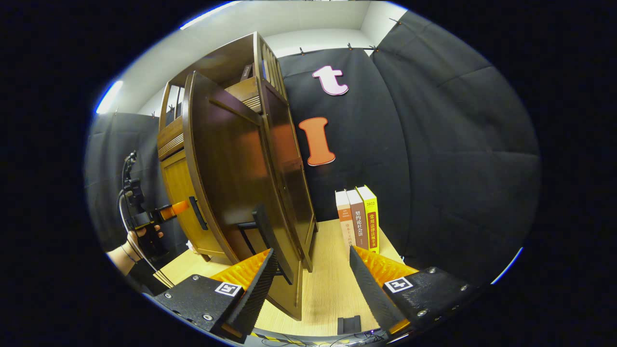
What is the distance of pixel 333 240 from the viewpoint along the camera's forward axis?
68.4 centimetres

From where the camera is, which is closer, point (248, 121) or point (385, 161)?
point (248, 121)

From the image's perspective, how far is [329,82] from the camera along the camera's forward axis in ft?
2.744

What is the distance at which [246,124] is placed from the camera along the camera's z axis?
273 mm

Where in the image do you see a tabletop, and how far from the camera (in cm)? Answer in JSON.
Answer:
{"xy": [328, 288], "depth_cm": 37.0}

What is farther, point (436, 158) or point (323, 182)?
point (323, 182)

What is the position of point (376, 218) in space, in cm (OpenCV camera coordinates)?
(21.5, 15.1, 44.9)

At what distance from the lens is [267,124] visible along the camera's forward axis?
38.8 centimetres

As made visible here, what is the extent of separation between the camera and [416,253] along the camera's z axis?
79.3cm

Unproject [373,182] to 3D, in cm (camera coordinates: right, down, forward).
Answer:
(40.4, 3.5, 91.0)

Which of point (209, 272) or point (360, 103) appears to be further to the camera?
point (360, 103)

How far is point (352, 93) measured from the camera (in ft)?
2.762

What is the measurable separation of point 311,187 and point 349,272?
2.048 ft

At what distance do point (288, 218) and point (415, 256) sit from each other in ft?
3.520

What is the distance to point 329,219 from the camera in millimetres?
986

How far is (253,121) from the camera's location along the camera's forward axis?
312 mm

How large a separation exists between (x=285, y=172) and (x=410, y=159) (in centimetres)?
81.1

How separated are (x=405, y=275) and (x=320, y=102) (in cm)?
100.8
